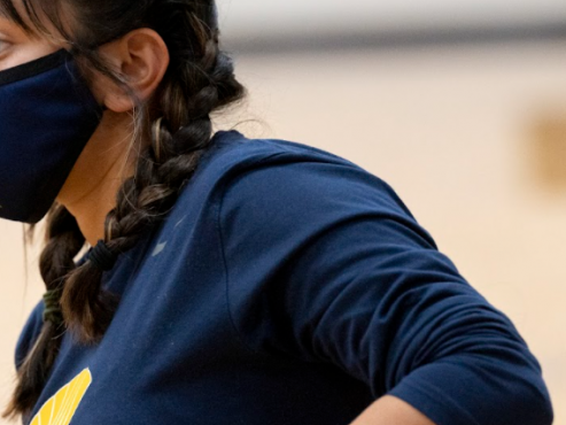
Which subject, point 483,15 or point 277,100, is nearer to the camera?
point 277,100

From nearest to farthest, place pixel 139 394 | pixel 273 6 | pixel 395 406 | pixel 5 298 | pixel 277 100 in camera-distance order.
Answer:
pixel 395 406 → pixel 139 394 → pixel 5 298 → pixel 277 100 → pixel 273 6

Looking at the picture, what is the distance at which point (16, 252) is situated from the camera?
9.18m

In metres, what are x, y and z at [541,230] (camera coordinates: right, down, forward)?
(0.89, 0.06, 8.97)

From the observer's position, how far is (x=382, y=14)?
22.6 meters

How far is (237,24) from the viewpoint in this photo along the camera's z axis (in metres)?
22.1

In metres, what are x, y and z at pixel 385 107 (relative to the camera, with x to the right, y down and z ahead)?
(0.62, -0.64, 15.76)

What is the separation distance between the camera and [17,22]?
2.29 m

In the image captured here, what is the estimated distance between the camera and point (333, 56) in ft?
72.4

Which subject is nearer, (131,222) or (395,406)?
(395,406)

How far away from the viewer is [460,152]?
1221 cm

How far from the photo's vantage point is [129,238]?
2.22 m

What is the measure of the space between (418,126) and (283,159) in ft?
39.8

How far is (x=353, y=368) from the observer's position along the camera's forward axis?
1845mm

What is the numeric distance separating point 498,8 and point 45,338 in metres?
20.3

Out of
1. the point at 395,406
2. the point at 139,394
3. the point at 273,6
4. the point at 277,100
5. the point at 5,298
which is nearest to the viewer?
the point at 395,406

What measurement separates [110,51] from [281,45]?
785 inches

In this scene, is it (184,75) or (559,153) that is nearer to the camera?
(184,75)

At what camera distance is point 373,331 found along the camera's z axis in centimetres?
175

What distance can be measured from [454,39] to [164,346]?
20727 mm

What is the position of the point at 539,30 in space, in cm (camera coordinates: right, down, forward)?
(224, -159, 2273)

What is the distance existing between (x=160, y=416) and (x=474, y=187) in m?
8.53

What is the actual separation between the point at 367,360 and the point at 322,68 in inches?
744
